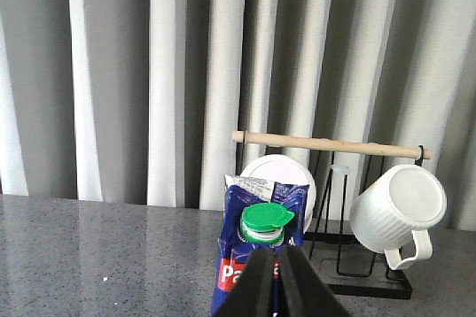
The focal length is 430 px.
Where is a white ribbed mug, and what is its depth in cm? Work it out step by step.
Position in the image: (404, 203)
Edge pixels: (370, 250), (439, 181)
Size in the image = √((439 − 370)² + (250 − 181)²) = 98 px
Actual size ≈ 11.5 cm
Distance from the camera = focal length × actual size / size in the image = 430 × 11.5 / 98 = 50.5 cm
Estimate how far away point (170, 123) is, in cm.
64.9
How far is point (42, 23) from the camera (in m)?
0.616
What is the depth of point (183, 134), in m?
0.672
